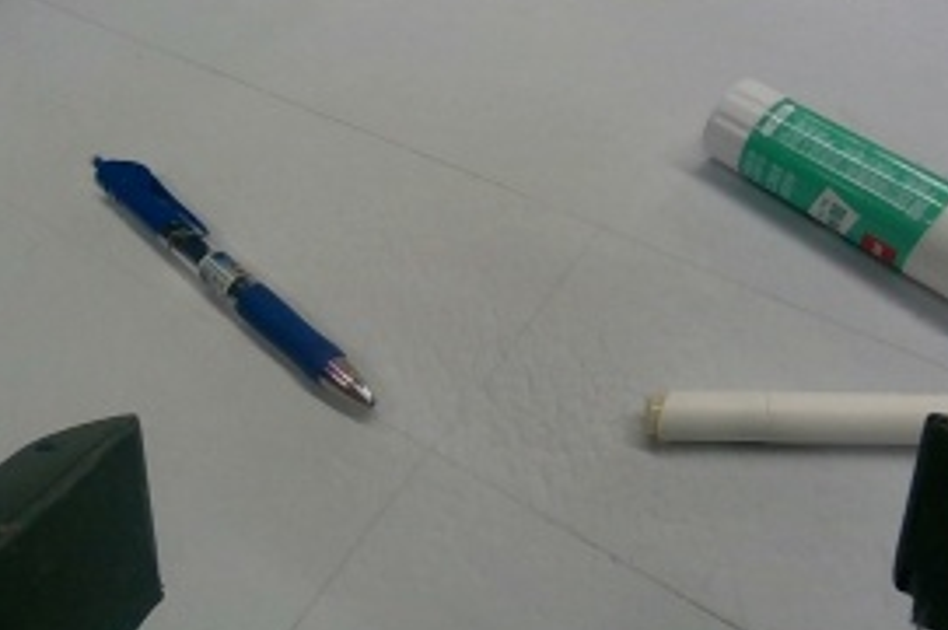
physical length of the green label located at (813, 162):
5 centimeters
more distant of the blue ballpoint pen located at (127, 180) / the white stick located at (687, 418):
the blue ballpoint pen
